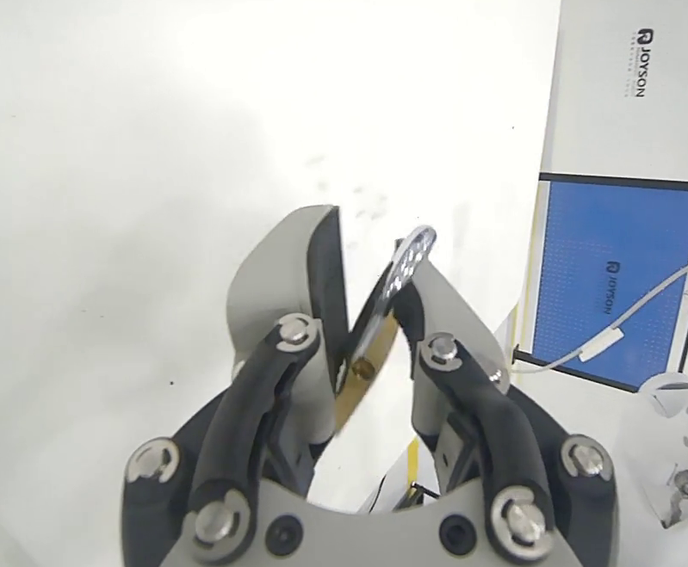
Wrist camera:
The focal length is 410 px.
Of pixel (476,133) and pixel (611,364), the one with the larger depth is pixel (611,364).
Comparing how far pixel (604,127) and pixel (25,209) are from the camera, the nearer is pixel (25,209).
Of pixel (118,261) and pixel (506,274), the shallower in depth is pixel (118,261).
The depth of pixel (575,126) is 2432 mm.
